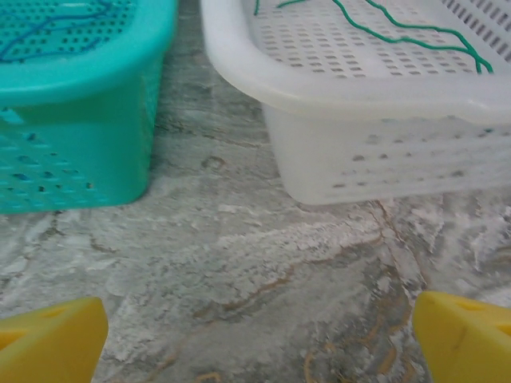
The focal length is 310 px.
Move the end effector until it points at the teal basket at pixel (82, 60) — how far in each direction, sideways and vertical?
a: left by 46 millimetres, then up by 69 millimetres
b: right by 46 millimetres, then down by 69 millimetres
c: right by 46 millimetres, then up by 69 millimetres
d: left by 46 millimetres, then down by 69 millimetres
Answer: a
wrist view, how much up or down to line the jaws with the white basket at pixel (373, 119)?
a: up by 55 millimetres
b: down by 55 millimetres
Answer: a
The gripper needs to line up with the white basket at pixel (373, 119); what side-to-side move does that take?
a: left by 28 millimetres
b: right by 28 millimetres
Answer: b
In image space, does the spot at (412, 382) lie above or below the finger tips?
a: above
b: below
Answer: b
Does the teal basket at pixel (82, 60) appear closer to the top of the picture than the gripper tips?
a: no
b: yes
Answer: b
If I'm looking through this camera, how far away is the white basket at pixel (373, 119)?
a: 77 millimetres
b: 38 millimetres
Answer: a
